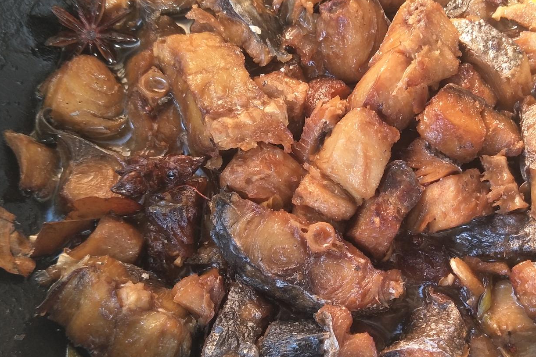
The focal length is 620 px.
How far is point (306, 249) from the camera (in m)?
0.198
